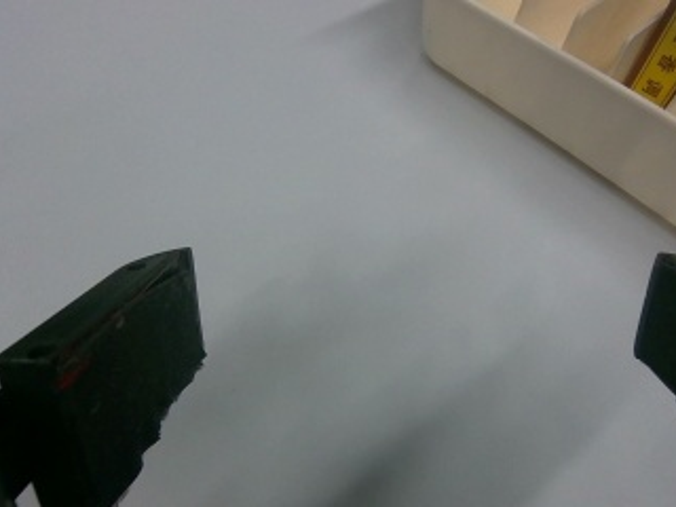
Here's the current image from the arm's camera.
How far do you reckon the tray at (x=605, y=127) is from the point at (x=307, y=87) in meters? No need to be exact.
0.15
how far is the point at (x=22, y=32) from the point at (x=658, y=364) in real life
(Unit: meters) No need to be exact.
0.35
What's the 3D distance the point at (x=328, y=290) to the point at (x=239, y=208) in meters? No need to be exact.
0.06
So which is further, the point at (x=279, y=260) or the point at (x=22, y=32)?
point at (x=22, y=32)
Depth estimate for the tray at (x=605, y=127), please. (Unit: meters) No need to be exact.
0.18
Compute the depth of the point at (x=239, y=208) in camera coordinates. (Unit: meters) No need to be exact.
0.21
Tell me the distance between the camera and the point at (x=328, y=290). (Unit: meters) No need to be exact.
0.19
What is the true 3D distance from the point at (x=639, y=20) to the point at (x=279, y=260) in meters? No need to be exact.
0.20
